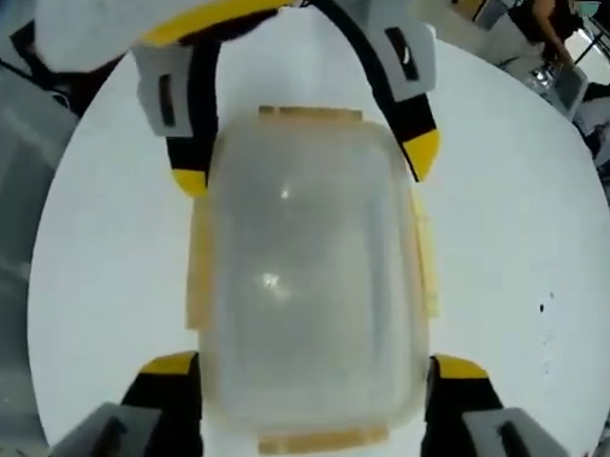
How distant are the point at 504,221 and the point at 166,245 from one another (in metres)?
0.332

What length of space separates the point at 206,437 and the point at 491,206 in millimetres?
345

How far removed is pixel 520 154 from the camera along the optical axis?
0.856ft

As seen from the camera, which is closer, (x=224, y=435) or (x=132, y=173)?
(x=224, y=435)

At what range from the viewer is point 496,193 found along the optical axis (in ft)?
0.744

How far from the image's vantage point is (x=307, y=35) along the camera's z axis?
11.32 inches

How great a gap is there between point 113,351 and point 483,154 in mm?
432

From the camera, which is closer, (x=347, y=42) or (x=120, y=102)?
(x=120, y=102)

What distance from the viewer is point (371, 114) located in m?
0.238

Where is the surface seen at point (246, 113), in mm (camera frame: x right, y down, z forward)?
(-58, -112, 223)

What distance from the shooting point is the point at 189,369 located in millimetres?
79

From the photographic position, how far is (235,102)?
22.8 centimetres

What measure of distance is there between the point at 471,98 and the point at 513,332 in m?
0.327

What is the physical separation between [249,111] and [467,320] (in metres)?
0.281

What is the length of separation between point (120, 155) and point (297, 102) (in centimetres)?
19.0

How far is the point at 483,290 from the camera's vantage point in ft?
0.618

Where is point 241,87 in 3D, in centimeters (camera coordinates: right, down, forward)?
(-6.9, -15.3, 23.6)

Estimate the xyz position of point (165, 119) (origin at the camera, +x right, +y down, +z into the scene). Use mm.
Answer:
(-65, -51, 97)

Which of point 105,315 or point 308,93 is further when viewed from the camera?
point 308,93

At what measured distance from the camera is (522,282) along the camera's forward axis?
0.195 m

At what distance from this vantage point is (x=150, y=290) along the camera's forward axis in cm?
16.5

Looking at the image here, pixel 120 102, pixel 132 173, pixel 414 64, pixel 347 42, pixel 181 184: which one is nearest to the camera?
pixel 414 64

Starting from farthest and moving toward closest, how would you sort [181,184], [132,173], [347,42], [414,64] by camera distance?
[347,42] → [132,173] → [181,184] → [414,64]
